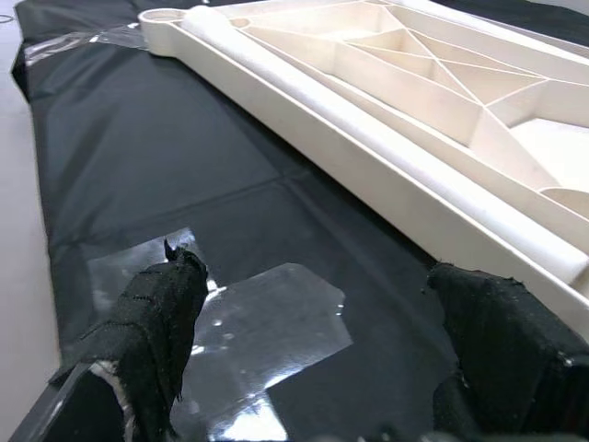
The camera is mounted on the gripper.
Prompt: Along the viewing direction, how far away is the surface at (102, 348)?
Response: Around 6.1 cm

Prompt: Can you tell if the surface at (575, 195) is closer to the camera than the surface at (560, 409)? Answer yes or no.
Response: No

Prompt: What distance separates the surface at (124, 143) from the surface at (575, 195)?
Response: Around 30.0 cm

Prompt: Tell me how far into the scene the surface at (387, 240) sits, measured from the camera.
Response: Around 22.3 cm

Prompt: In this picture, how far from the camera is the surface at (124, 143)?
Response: Around 28.7 cm

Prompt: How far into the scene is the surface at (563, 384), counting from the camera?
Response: Around 6.0 cm

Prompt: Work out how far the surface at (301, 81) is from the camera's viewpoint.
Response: Around 29.5 cm

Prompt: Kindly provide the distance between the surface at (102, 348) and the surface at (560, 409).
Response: Around 7.5 cm

